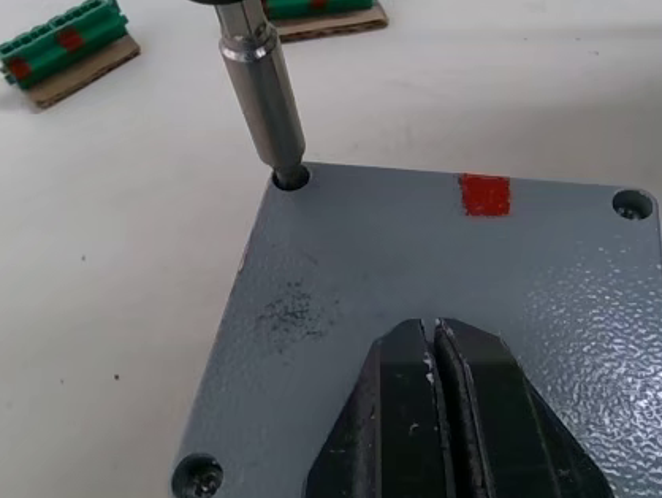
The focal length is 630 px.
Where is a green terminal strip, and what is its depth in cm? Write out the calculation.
Position in the image: (76, 34)
Edges: (4, 73), (118, 8)
Apparent span = sqrt((118 - 4)^2 + (73 - 8)^2) = 131 px
Real span ≈ 4.7 cm
Depth = focal length * real span / apparent span = 630 * 4.7 / 131 = 22.6 cm
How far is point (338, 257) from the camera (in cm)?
11.4
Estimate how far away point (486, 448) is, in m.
0.07
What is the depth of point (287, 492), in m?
0.09
